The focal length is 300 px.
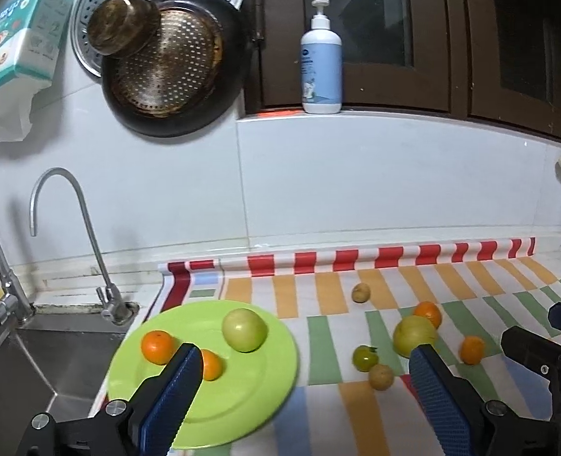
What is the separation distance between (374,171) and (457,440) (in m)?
0.424

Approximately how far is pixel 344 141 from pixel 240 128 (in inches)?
6.00

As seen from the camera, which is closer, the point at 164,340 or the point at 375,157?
the point at 164,340

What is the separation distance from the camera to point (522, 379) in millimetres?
222

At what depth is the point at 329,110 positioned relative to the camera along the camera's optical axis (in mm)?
419

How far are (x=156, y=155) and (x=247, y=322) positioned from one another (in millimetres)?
290

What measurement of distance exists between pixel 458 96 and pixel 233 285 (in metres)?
0.528

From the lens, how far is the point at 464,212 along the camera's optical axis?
466 mm

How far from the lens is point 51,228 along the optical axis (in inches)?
18.27

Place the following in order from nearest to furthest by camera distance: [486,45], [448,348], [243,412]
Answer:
[243,412], [448,348], [486,45]

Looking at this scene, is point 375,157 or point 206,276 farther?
point 206,276

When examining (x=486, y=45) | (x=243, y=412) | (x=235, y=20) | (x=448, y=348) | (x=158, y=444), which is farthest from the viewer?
(x=486, y=45)

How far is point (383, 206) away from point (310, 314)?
0.699 feet

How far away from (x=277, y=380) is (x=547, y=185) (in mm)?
638

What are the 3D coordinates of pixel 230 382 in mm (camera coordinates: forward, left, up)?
(279, 55, -159)

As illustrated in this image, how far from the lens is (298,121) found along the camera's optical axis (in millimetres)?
413

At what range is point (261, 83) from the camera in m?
0.456

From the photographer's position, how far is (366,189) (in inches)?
17.81

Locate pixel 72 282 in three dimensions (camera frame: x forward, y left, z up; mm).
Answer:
(489, 420, -91)

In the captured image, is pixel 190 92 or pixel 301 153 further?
pixel 301 153

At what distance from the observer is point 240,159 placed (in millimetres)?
434

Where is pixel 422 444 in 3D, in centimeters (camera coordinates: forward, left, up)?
(19.0, -12.3, -18.8)

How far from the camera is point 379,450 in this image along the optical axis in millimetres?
193
